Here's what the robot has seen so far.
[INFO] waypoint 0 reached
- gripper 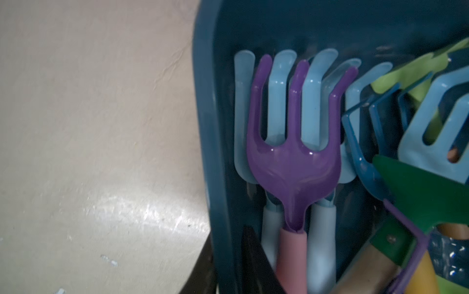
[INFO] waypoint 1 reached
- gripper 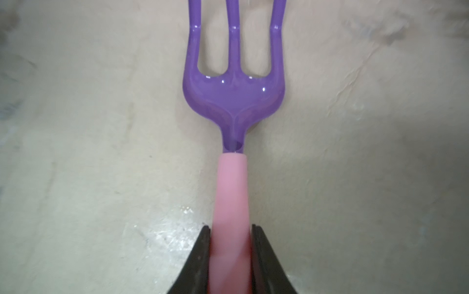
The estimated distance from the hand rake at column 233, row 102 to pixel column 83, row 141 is 139 millimeters.
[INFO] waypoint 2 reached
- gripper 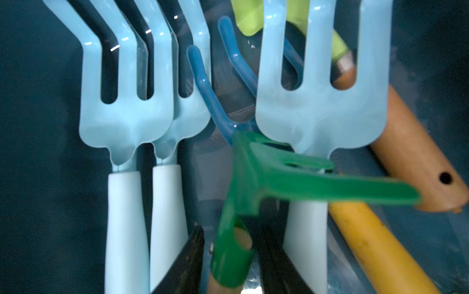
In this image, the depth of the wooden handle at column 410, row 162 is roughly 83 millimeters.
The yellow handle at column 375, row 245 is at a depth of 79 millimeters.
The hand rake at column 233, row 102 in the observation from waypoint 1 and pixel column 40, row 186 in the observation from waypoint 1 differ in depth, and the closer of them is the hand rake at column 233, row 102 in the observation from waypoint 1.
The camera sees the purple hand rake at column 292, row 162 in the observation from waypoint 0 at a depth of 103 millimeters.
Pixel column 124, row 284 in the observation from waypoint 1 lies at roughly 129 millimeters from the camera.
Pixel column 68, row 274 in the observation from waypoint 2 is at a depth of 90 millimeters.
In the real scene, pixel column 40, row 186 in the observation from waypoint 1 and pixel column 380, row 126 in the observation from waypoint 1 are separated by 286 millimeters, point to point.
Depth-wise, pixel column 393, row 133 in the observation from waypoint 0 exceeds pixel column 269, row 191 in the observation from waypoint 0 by 25 millimeters.
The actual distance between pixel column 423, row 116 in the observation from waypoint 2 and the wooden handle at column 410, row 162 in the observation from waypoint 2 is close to 34 millimeters.
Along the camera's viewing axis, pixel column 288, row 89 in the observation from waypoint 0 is 115 millimeters out.
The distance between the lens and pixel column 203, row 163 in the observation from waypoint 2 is 115 millimeters.
